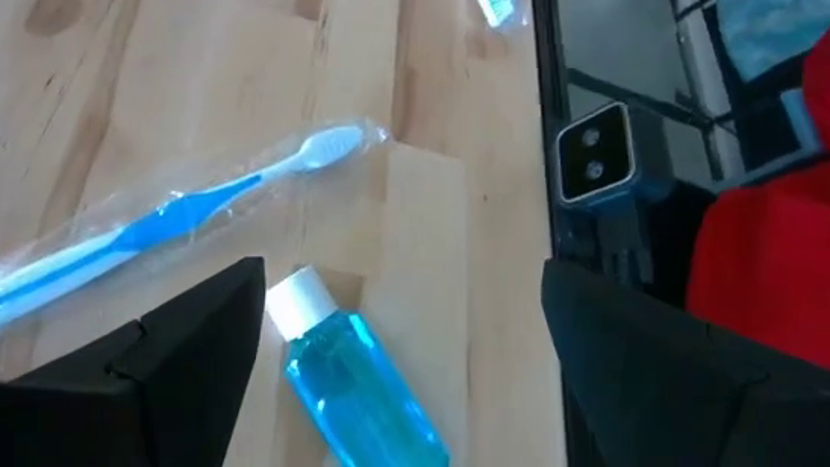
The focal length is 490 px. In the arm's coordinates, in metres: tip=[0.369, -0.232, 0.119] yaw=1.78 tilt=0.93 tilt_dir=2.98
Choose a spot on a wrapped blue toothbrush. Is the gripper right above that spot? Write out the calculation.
Wrapped blue toothbrush: pixel (171, 211)
Spot straight below the gripper: (285, 352)
Offset right in the picture ≈ -0.047 m
Offset up in the picture ≈ 0.047 m
Picture right, in the arm's axes = (cos(yaw), sin(yaw)) = (cos(1.78), sin(1.78)) = (-0.208, 0.978)
Picture up, in the arm's axes = (-sin(yaw), cos(yaw)) = (-0.978, -0.208)
Move = offset right × picture right + offset up × picture up = -0.047 × (-0.208, 0.978) + 0.047 × (-0.978, -0.208) = (-0.036, -0.056) m
Goal = tip + move = (0.369, -0.232) + (-0.036, -0.056) = (0.333, -0.288) m
Length of the move = √((-0.036)² + (-0.056)²) = 0.067 m
Lined up (within 0.02 m)? 0.067 ≥ 0.02, so no
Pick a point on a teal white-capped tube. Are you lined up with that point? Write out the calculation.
Teal white-capped tube: pixel (353, 387)
Spot straight below the gripper: (285, 352)
Offset right in the picture ≈ 0.024 m
Offset up in the picture ≈ -0.011 m
Picture right, in the arm's axes = (cos(yaw), sin(yaw)) = (cos(1.78), sin(1.78)) = (-0.208, 0.978)
Picture up, in the arm's axes = (-sin(yaw), cos(yaw)) = (-0.978, -0.208)
Move = offset right × picture right + offset up × picture up = 0.024 × (-0.208, 0.978) + (-0.011) × (-0.978, -0.208) = (0.006, 0.026) m
Goal = tip + move = (0.369, -0.232) + (0.006, 0.026) = (0.375, -0.206) m
Length of the move = √(0.006² + 0.026²) = 0.027 m
Lined up (within 0.02 m)? 0.027 ≥ 0.02, so no
